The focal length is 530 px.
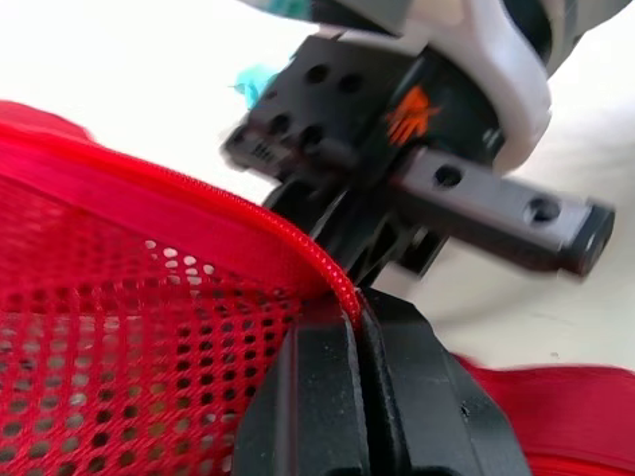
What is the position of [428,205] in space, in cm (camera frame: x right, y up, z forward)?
(2.2, 0.6, 10.6)

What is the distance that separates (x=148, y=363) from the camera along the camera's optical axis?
10.1 centimetres

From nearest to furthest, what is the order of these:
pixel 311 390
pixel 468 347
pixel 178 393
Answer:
pixel 311 390
pixel 178 393
pixel 468 347

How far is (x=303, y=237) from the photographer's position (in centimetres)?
10.0

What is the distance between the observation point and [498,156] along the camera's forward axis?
0.13 metres

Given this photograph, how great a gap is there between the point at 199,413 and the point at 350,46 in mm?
81

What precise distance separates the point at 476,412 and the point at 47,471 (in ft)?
0.23

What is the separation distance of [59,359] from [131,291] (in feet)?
0.07

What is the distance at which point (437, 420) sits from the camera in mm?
61

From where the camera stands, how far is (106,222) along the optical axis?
0.12 meters

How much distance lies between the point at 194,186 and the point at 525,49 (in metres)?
0.07

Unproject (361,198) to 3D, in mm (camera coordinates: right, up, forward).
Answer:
(9, 8, 112)

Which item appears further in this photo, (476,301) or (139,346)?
(476,301)

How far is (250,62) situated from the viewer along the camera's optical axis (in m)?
0.31

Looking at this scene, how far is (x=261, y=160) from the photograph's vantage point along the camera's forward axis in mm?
118

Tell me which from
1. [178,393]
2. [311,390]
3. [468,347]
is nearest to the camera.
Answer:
[311,390]

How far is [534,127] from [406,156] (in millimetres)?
32

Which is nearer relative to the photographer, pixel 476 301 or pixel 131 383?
pixel 131 383

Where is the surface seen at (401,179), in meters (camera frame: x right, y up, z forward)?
(0.017, 0.012, 0.108)

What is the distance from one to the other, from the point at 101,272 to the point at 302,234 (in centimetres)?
5.0

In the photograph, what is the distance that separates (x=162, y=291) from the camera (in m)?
0.11

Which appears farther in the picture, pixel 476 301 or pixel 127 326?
pixel 476 301

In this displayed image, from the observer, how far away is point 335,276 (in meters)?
0.10
